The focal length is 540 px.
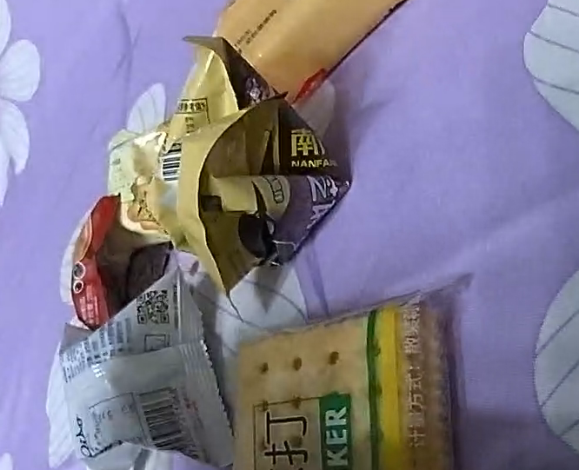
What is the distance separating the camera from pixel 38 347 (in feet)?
1.084

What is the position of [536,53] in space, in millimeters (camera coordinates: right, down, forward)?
(67, -56, 137)

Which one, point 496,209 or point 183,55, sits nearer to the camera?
point 496,209

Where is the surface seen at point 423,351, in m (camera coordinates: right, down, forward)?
(0.030, 0.026, 0.116)

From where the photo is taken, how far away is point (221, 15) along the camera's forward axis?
22.8cm

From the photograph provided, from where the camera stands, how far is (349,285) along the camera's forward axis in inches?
6.12

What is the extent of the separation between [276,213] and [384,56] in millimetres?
74

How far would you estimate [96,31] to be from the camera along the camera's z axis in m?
0.432

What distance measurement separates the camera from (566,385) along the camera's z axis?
0.327 feet

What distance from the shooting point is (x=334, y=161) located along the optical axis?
0.169m

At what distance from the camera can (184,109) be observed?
15.9 cm

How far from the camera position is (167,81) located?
1.020ft

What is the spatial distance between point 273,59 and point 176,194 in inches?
2.93

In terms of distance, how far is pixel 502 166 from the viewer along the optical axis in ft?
0.434

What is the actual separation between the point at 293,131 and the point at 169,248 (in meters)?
0.107

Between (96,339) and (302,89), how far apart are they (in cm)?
11.8

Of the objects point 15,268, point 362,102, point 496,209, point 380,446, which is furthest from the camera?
point 15,268

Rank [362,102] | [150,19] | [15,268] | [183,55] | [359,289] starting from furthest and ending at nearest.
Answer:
[15,268] → [150,19] → [183,55] → [362,102] → [359,289]

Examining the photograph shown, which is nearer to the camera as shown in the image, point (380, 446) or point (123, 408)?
point (380, 446)

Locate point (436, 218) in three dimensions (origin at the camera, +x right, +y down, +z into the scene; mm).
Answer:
(39, -5, 141)

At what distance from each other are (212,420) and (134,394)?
0.029m

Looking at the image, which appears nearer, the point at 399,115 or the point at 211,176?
the point at 211,176

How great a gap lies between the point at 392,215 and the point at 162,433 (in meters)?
0.101
